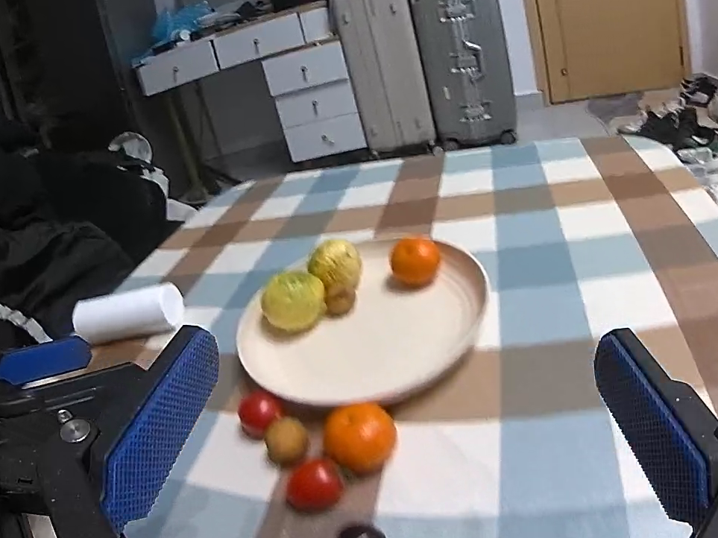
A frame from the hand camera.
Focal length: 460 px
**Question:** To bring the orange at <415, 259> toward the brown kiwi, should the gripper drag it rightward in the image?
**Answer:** no

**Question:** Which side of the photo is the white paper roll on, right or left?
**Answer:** left

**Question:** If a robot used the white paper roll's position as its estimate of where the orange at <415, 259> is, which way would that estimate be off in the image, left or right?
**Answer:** left

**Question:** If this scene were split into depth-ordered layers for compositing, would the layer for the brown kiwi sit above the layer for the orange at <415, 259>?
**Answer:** yes

